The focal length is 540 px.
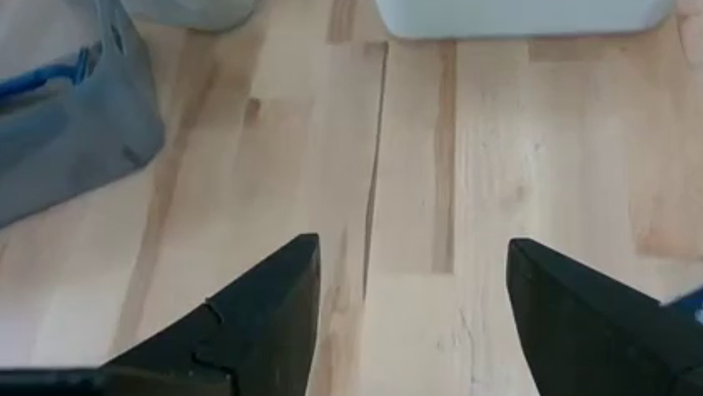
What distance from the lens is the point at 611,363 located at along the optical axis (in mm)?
71

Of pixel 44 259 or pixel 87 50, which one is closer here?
pixel 44 259

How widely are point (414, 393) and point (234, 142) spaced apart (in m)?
0.178

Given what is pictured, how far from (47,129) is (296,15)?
0.574ft

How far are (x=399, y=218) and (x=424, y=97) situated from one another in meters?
0.079

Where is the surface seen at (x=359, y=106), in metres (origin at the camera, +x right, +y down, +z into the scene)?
(0.005, -0.056, 0.327)

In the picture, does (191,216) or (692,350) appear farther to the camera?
(191,216)

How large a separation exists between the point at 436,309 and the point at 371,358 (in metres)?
0.039

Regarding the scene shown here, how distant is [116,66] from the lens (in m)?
0.287

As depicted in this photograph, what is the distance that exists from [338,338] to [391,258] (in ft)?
0.157

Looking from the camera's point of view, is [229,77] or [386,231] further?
[229,77]

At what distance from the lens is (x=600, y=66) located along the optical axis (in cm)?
30.9

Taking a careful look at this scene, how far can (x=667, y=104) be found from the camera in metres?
0.291

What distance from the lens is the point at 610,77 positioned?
0.305 m

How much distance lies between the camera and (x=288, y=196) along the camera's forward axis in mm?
308

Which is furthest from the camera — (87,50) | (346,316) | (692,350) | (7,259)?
(87,50)

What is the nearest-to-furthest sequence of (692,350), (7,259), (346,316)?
(692,350)
(346,316)
(7,259)

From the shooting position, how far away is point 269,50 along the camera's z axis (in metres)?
0.360

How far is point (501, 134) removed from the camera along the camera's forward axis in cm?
30.1

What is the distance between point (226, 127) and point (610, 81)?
0.758 feet

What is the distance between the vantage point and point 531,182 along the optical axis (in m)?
0.285

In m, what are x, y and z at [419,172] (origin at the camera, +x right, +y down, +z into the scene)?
(0.038, -0.014, 0.300)

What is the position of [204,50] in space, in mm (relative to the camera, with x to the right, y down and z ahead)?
(-102, -102, 371)
